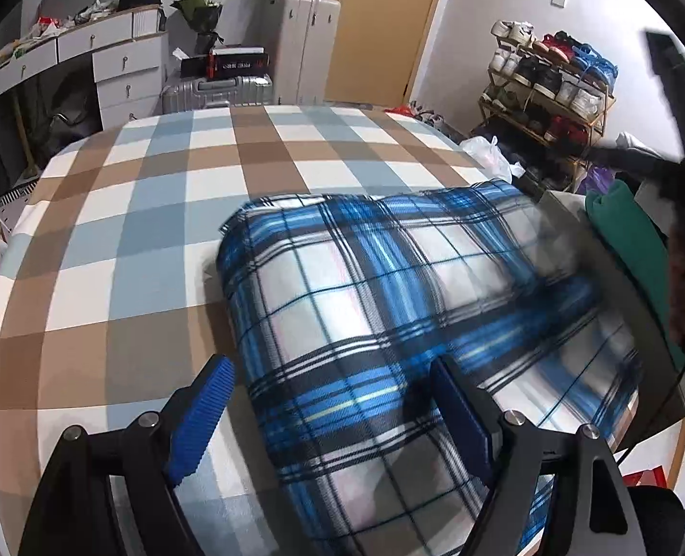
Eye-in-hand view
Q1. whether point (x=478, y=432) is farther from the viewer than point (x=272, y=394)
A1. no

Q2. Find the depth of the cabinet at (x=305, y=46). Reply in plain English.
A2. As far as I can tell, the cabinet at (x=305, y=46) is 1041 millimeters from the camera.

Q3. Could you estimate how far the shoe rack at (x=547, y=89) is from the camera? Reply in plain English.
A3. From the lens, the shoe rack at (x=547, y=89) is about 864 millimeters away.

